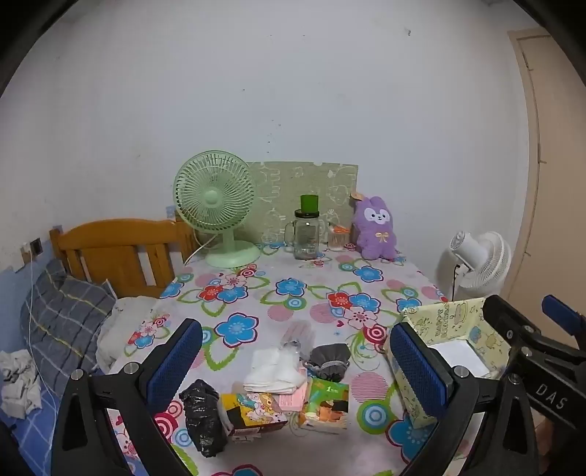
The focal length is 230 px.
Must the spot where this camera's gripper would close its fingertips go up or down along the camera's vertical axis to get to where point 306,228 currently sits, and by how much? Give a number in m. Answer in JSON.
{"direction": "up", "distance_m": 0.113}

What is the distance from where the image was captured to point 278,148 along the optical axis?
26.30 inches

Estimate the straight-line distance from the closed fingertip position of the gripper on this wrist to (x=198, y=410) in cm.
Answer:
19.7

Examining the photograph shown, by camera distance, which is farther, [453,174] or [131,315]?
[453,174]

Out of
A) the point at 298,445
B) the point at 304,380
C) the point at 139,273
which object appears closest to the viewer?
the point at 298,445

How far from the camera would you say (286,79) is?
1.863ft

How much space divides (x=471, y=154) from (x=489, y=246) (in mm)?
398

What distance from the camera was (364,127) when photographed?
0.647m

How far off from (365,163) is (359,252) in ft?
1.012

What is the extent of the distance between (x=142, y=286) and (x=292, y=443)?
2.946 ft

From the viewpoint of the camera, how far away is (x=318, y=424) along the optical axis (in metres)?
0.208

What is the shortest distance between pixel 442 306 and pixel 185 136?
0.837m

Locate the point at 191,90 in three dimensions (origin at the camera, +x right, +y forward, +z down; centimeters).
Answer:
(-35.2, 55.2, -56.1)

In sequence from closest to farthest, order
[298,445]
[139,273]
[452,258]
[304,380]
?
1. [298,445]
2. [304,380]
3. [139,273]
4. [452,258]

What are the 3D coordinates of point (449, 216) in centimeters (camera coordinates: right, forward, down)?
(65.0, 78.4, -16.8)

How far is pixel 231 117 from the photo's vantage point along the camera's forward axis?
2.007 ft

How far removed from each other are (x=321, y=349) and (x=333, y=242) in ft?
1.536

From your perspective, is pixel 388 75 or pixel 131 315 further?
pixel 388 75

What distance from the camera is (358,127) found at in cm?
64.7

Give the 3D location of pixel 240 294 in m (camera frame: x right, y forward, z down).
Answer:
(-0.126, 0.500, 0.089)

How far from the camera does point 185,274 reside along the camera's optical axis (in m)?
0.574

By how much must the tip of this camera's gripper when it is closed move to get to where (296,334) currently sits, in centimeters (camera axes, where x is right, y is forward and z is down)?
(0.1, 24.5, 10.1)

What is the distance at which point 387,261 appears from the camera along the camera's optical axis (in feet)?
2.170

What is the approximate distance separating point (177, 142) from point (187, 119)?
88 millimetres

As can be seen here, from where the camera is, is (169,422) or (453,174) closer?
(169,422)

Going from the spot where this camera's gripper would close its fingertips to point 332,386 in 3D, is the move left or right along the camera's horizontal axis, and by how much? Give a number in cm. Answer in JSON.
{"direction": "right", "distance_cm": 4.9}

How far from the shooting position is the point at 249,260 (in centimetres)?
65.4
